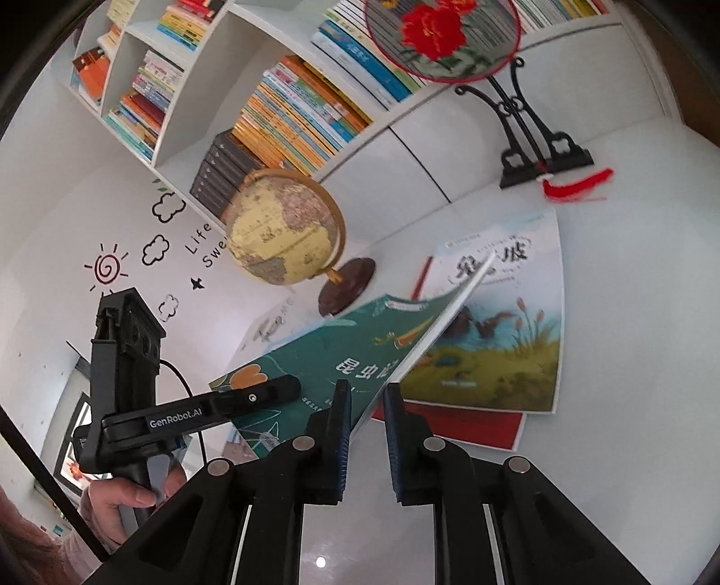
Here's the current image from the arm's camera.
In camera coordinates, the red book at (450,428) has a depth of 19 centimeters.
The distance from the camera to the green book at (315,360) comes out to 23 centimeters.
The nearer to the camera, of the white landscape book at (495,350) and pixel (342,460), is pixel (342,460).
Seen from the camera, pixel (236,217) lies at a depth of 37 centimeters.
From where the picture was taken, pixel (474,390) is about 20 centimeters away.
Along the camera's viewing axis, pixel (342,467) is 8 centimeters out.
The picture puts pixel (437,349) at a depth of 25 centimeters.
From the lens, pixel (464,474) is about 6 centimeters away.
